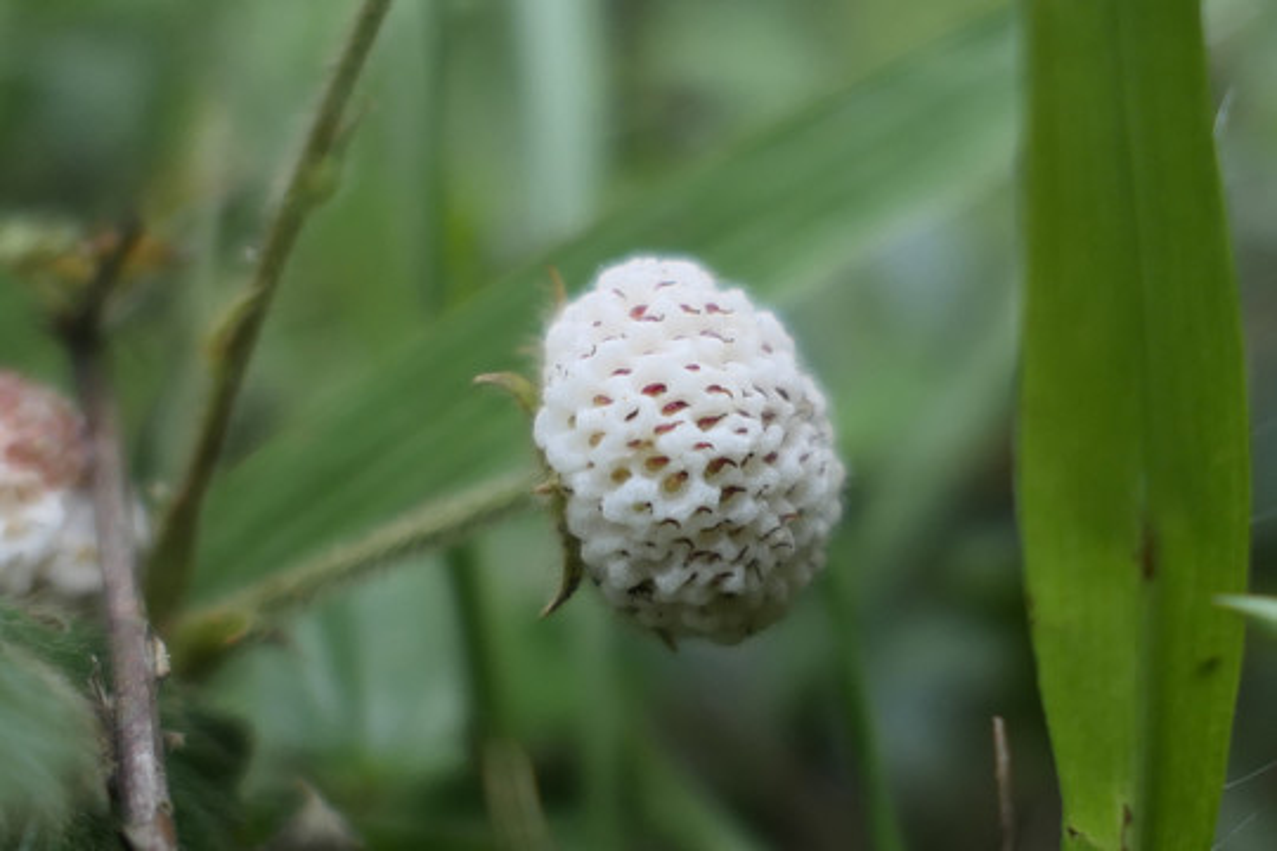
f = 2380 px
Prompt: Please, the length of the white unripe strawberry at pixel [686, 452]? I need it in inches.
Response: 0.6 inches

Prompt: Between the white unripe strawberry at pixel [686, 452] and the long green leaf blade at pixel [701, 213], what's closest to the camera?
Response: the white unripe strawberry

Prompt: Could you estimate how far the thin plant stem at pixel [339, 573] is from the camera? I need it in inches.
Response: 3.8 inches

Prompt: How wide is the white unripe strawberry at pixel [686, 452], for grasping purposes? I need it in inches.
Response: 0.4 inches

